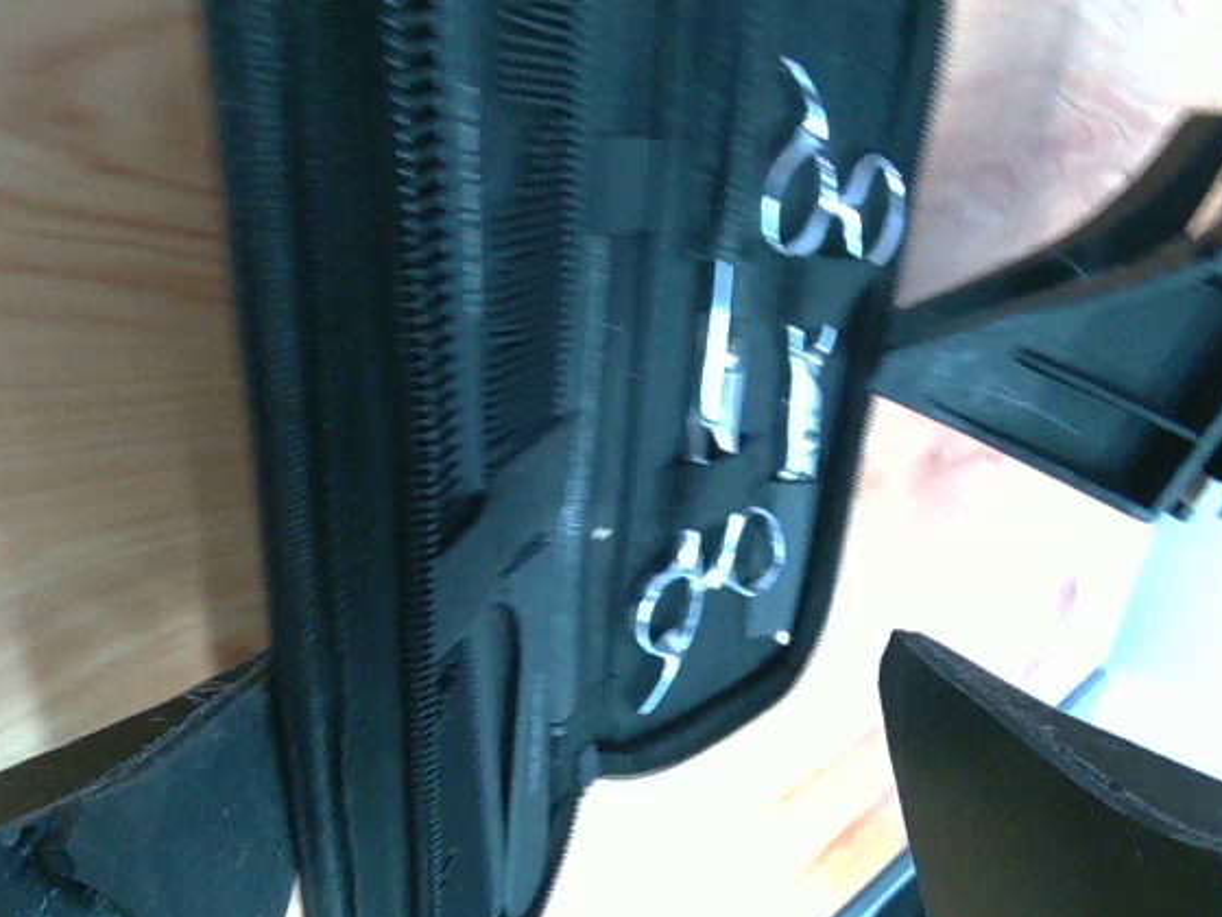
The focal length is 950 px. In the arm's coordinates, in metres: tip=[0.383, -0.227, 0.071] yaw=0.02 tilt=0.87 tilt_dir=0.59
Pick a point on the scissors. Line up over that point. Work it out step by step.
Scissors: at (681, 573)
Spot straight below the gripper: (455, 554)
Offset right in the image ≈ 0.074 m
Offset up in the image ≈ -0.034 m
Image right, in the arm's axes = (cos(yaw), sin(yaw)) = (cos(0.02), sin(0.02)) = (1.000, 0.020)
Image up, in the arm's axes = (-sin(yaw), cos(yaw)) = (-0.020, 1.000)
Move = offset right · image right + offset up · image up = 0.074 · (1.000, 0.020) + (-0.034) · (-0.020, 1.000) = (0.075, -0.033) m
Goal = tip + move = (0.383, -0.227) + (0.075, -0.033) = (0.458, -0.260) m
Distance to move = √(0.075² + (-0.033)²) = 0.082 m
Lined up before moving (within 0.02 m)? 0.082 ≥ 0.02, so no
